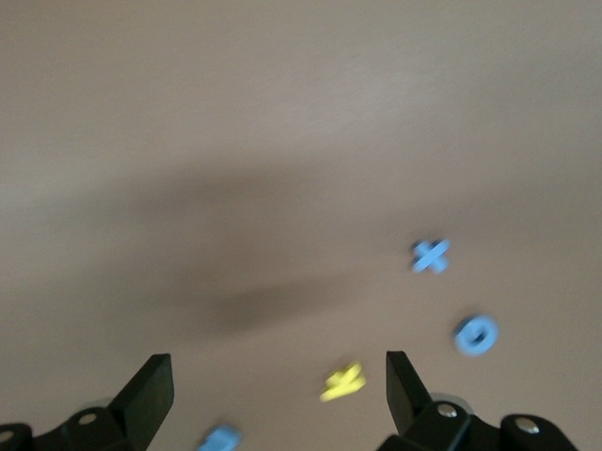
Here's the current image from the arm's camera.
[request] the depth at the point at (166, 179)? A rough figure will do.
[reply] 27 cm
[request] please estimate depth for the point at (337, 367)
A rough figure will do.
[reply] 31 cm
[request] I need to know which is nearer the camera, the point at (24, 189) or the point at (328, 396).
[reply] the point at (24, 189)
